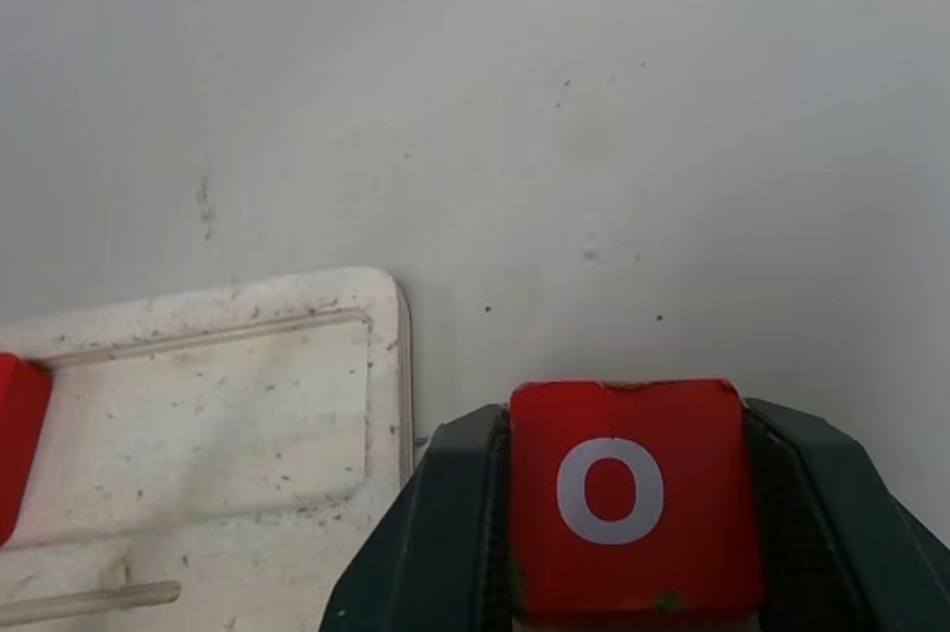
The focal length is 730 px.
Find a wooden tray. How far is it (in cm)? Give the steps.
Position in the image: (251, 497)
Opposite edges: (22, 498), (412, 440)
Size in pixels = sqrt((412 - 22)^2 + (498 - 440)^2) = 394 px
Actual size ≈ 6.2 cm
Distance = focal length * actual size / size in pixels = 730 * 6.2 / 394 = 11.5 cm
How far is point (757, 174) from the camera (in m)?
0.124
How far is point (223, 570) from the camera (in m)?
0.100
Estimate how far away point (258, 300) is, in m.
0.122
